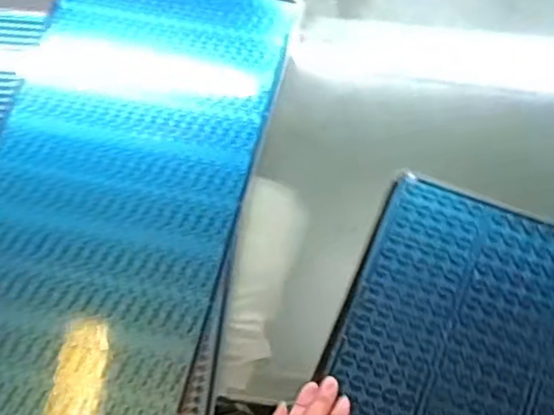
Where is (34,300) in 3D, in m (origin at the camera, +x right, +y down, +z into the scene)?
(-0.216, 0.087, 0.637)

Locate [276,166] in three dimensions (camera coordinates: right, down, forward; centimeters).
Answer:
(0.3, -4.0, 65.8)

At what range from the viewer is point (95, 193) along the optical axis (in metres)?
0.670

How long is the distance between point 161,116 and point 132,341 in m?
0.232

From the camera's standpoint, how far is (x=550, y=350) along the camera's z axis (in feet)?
1.776

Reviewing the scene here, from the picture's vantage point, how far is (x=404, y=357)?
0.562 metres

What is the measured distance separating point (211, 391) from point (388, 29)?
0.424 meters

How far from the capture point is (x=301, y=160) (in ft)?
2.155

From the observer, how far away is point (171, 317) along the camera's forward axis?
61.0 cm

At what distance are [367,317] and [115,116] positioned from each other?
0.334m

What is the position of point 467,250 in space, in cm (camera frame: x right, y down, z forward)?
(18.3, 4.2, 58.8)

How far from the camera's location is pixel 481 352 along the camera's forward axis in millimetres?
552

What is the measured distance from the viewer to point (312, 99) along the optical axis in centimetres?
67.6

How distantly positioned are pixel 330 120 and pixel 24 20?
1.183ft

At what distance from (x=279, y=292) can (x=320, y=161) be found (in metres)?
0.139

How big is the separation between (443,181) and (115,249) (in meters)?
0.322

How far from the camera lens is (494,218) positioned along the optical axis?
1.953 ft

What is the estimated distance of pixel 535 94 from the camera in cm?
63.5
